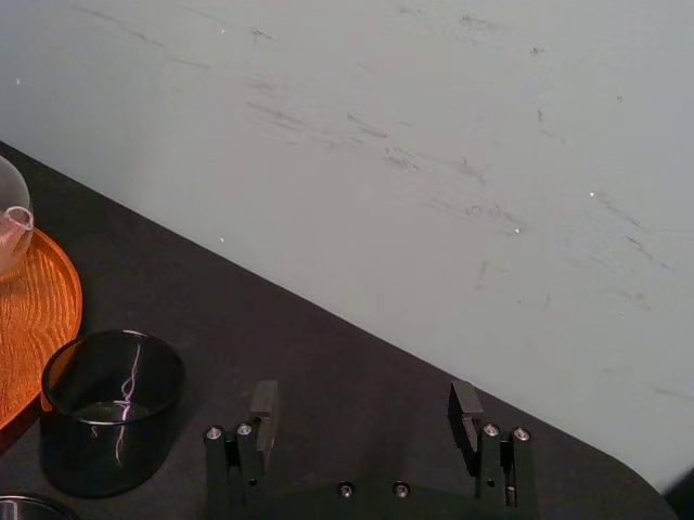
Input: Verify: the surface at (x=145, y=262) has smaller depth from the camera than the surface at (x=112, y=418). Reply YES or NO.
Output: NO
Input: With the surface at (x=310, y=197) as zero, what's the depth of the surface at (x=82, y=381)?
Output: -16.7 centimeters
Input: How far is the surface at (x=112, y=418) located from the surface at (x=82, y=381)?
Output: 3.0 centimeters
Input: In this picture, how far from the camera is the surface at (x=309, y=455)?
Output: 28.6 centimeters
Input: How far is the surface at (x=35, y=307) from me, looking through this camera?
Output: 30.7 centimeters
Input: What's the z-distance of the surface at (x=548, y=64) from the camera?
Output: 32.2 centimeters
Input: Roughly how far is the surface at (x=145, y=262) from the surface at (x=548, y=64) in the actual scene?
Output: 38.6 centimeters
